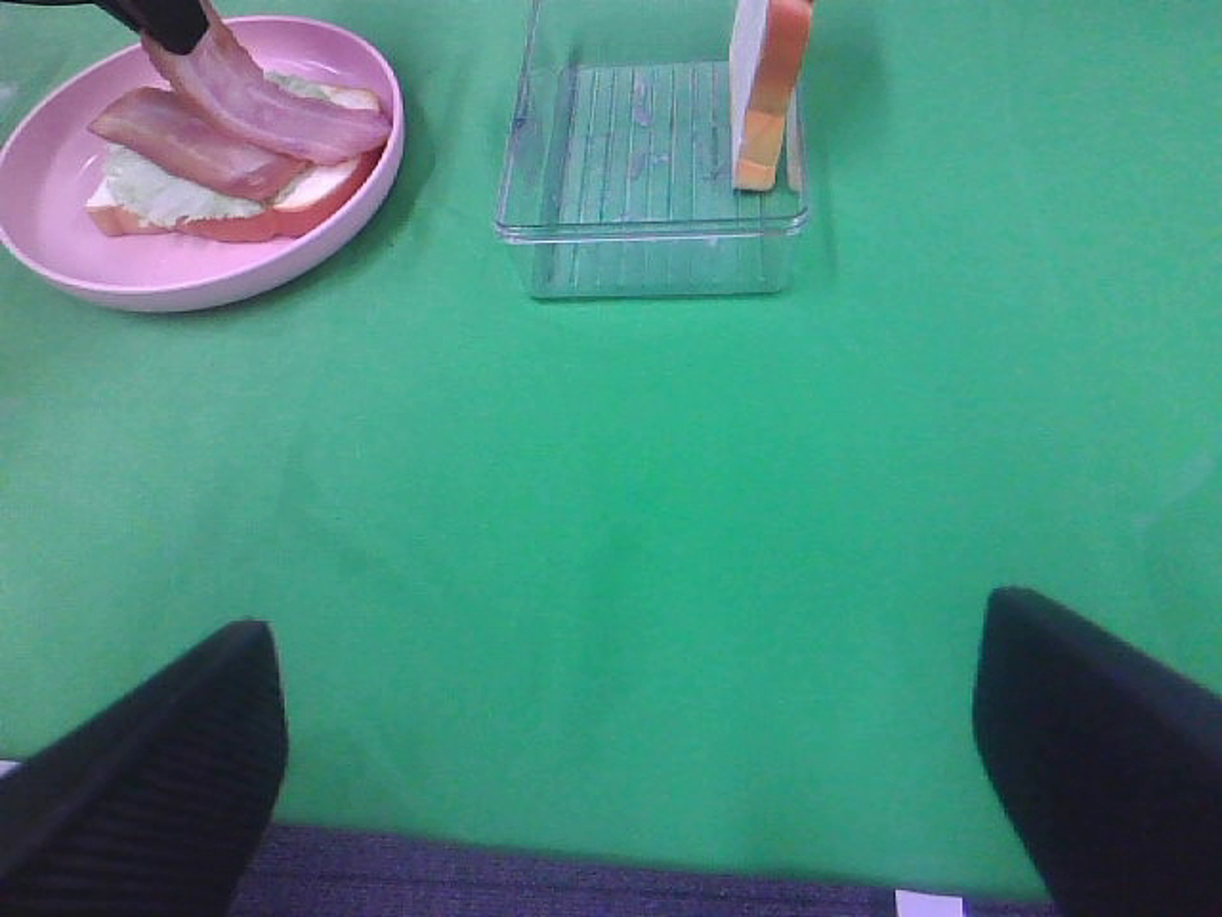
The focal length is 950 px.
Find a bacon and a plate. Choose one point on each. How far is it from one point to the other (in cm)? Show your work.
Bacon: at (146, 119), depth ~ 47.1 cm
Plate: at (172, 272), depth ~ 45.8 cm
Gap in the image plane ~ 7.9 cm
Depth gap = 47.1 - 45.8 = 1.3 cm
Straight-line distance = sqrt(gap in the image plane**2 + depth gap**2) = sqrt(7.9**2 + 1.3**2) = 8.0 cm
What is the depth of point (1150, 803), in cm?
8.6
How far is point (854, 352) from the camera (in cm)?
39.9
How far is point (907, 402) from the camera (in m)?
0.382
